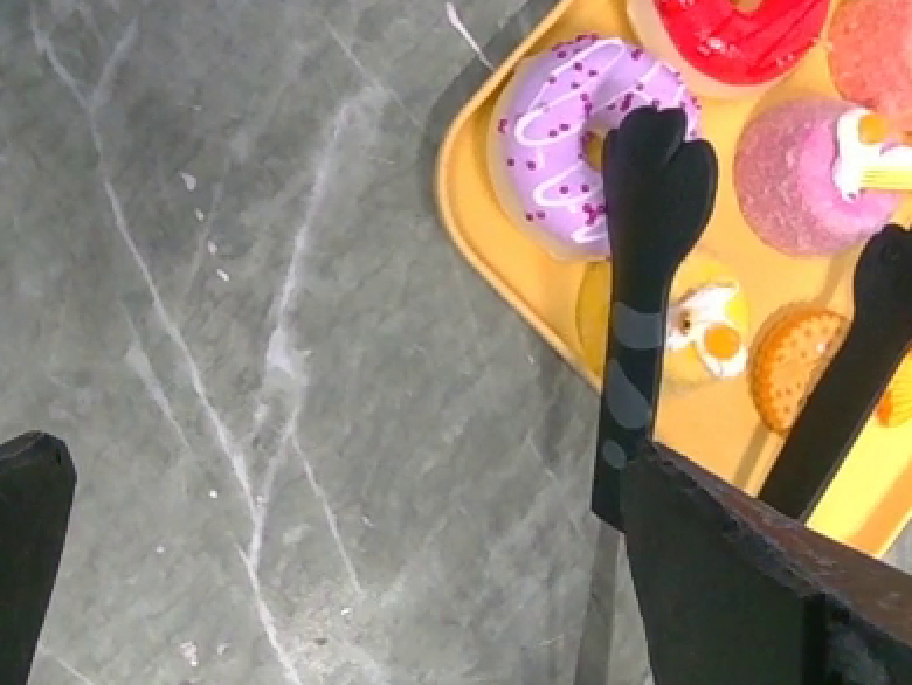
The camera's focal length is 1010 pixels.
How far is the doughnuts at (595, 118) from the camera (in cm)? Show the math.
Real size ~ 6.2 cm
Edge pixels: (520, 213), (647, 54)
Size in the image = sqrt((647 - 520)**2 + (213 - 54)**2) = 203 px
Distance from the camera = focal length * real size / size in the image = 1010 * 6.2 / 203 = 30.8 cm
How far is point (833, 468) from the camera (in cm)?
33.7
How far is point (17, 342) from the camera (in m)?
0.29
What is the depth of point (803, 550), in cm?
9.9
